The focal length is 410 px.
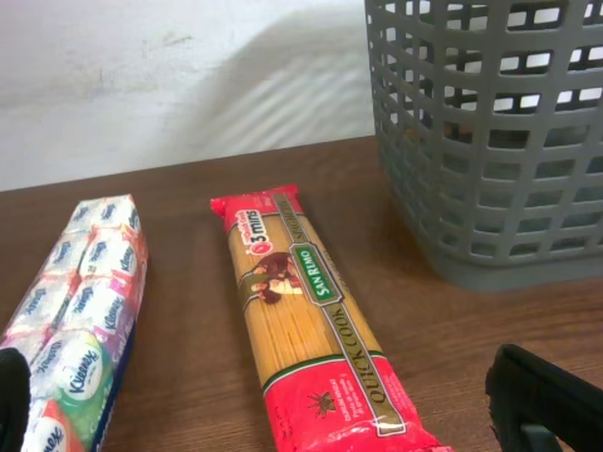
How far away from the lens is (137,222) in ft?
1.191

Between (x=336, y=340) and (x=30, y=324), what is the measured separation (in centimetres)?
19.9

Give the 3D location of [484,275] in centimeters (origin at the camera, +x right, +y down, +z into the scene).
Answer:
(14.8, 4.0, 33.6)

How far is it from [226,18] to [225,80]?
0.259 ft

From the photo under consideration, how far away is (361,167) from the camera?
555mm

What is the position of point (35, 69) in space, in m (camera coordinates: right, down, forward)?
(-0.344, -0.203, 0.509)

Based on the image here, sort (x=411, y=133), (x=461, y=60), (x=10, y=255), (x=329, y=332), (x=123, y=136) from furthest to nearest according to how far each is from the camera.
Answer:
1. (x=123, y=136)
2. (x=10, y=255)
3. (x=411, y=133)
4. (x=329, y=332)
5. (x=461, y=60)

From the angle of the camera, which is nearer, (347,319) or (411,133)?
(347,319)

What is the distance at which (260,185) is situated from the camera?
53.2 centimetres

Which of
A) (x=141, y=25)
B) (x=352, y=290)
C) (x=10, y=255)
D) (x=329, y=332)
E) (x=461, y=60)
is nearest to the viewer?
(x=461, y=60)

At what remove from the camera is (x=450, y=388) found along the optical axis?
274 millimetres

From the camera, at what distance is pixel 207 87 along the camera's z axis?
0.562 meters

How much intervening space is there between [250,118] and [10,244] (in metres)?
0.348

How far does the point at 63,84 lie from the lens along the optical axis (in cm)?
52.4

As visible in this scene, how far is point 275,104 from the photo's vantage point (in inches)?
23.32

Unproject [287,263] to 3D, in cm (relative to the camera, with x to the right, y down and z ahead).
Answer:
(-1.3, 3.1, 34.4)

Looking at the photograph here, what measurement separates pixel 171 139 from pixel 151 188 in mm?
87

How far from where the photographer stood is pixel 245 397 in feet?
0.908

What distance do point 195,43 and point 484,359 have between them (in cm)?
49.1

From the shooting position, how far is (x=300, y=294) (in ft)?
1.031

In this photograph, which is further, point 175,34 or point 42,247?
point 175,34

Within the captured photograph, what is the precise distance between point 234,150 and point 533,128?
0.446m
